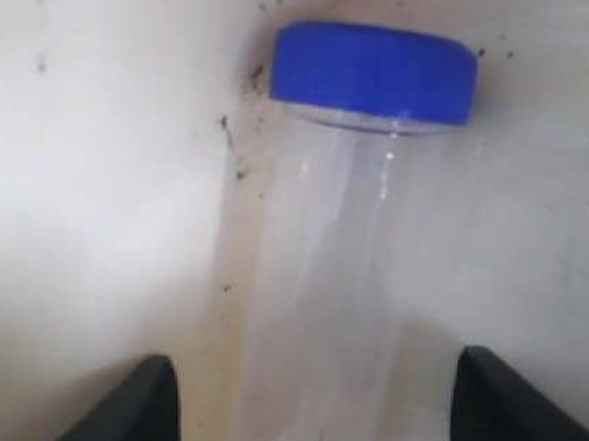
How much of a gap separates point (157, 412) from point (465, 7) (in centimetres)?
7.7

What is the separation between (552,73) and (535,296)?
34mm

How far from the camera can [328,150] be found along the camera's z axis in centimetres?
11.0

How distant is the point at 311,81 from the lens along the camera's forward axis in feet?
0.311

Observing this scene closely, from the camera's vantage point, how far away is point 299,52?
0.316ft

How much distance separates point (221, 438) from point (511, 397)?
5.7cm

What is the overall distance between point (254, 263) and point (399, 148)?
3.2 cm

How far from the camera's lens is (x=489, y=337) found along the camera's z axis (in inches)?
4.30

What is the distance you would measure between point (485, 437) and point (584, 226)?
34 mm

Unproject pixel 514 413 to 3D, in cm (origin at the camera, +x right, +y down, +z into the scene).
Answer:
(3.0, 2.6, 9.3)

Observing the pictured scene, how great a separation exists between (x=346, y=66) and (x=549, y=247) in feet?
0.137

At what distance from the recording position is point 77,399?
0.110m

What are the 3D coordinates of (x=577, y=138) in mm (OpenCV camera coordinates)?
(41, -12, 100)

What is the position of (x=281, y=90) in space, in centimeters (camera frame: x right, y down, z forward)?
(-0.2, -1.9, 9.9)

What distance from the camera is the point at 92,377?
4.34 inches

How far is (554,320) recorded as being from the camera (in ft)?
0.341

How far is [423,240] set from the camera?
0.112m

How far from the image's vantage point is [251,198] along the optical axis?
11.7 centimetres
